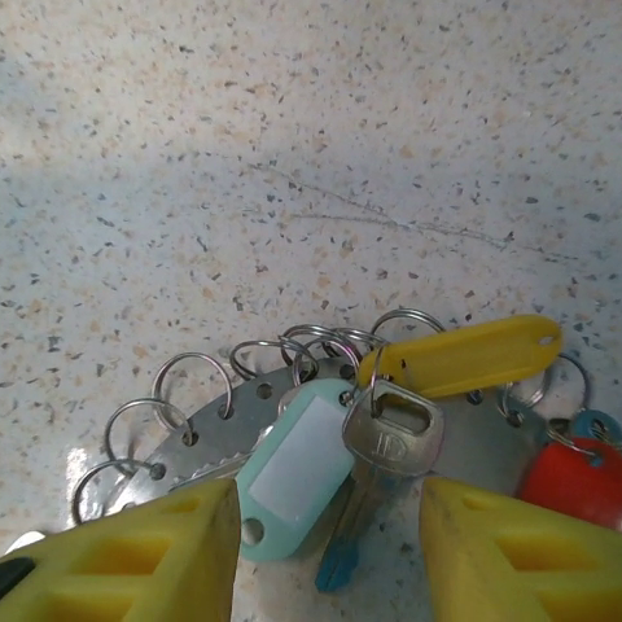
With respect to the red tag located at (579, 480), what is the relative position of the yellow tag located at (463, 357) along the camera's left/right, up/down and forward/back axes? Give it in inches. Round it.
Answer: left by 1 inch, up by 1 inch, forward by 0 inches
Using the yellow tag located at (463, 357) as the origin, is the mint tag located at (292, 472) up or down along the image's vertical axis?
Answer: down
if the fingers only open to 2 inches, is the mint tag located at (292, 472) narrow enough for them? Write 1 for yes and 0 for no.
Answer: 1
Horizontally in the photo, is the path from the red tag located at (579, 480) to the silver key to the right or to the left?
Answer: left
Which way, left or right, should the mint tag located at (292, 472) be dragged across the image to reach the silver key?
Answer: right
